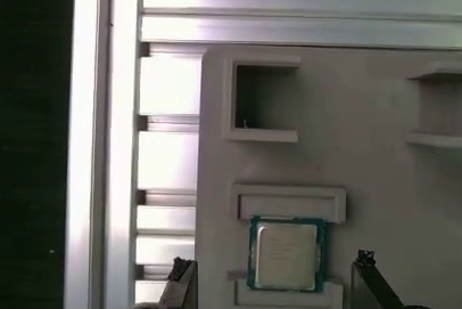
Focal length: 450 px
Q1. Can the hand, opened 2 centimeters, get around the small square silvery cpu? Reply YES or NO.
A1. NO

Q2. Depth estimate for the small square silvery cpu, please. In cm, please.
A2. 22.1 centimeters

